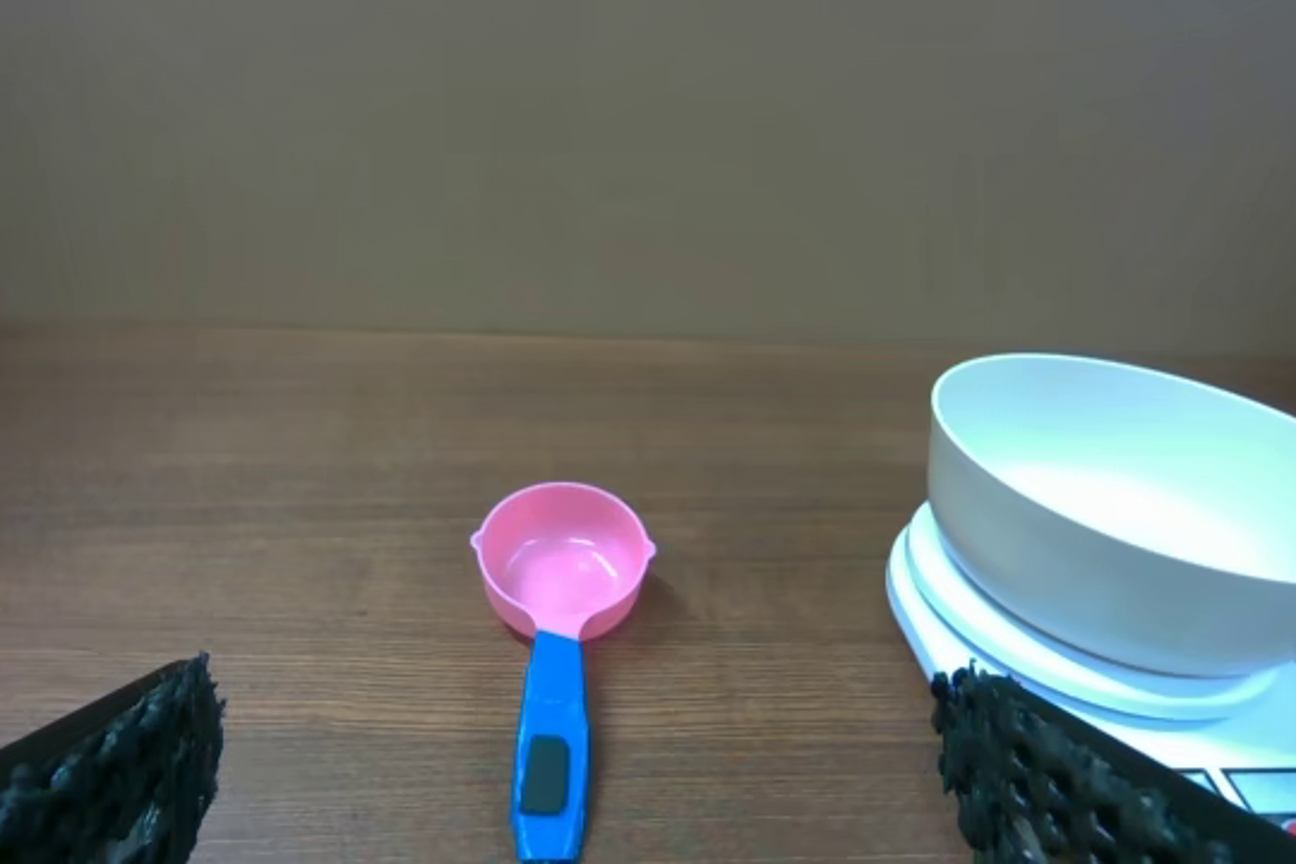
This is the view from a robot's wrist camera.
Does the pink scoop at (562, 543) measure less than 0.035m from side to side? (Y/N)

N.

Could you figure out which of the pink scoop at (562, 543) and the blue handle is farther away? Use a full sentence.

Out of the pink scoop at (562, 543) and the blue handle, the one further from the camera is the pink scoop.

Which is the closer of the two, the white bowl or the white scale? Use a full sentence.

Of the white scale and the white bowl, the one nearer the lens is the white scale.

